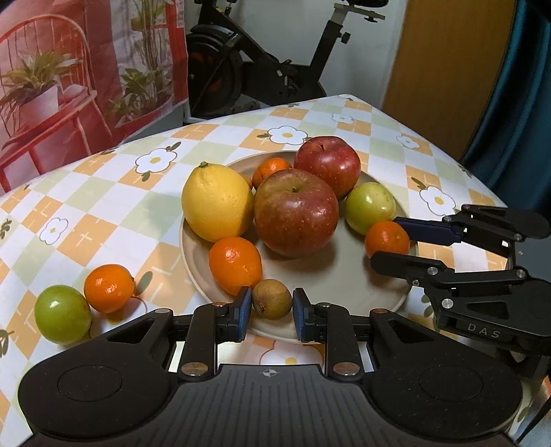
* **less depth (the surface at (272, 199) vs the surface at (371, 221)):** the surface at (272, 199)
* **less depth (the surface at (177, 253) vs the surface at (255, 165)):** the surface at (177, 253)
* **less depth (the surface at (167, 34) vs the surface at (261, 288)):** the surface at (261, 288)
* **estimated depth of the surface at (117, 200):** 24.4 centimetres
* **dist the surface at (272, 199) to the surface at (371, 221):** 8.8 centimetres
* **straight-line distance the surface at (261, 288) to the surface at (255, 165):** 14.2 centimetres
